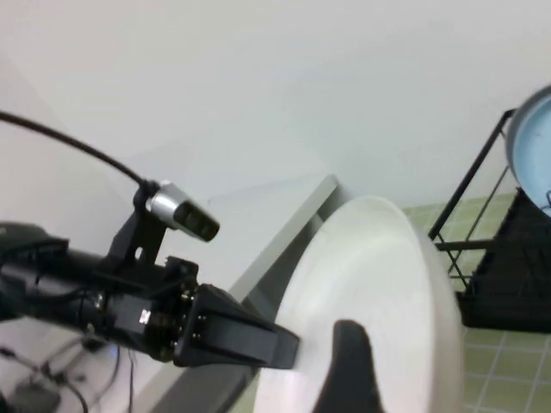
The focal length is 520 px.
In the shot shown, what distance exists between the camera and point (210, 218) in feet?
1.324

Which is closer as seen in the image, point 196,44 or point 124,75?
point 196,44

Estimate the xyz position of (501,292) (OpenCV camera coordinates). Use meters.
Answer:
(0.256, 0.085, 0.593)

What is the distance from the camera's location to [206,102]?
45.11 inches

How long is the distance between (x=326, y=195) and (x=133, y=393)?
1.720 ft

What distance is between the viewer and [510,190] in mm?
775

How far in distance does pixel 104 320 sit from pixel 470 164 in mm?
704

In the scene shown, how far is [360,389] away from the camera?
0.086 m

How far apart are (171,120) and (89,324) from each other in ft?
3.238

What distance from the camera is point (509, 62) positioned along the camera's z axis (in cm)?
71.5

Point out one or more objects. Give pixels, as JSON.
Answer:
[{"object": "plate", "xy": [370, 285]}]

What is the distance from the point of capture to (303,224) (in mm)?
1020

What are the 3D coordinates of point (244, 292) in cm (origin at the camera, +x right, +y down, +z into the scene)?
(-5.1, 13.4, 92.5)

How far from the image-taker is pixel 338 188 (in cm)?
108.8

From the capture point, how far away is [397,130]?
35.45 inches

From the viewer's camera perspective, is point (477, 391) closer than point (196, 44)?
Yes

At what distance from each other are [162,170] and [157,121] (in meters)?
0.190

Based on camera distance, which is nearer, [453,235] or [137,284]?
[137,284]
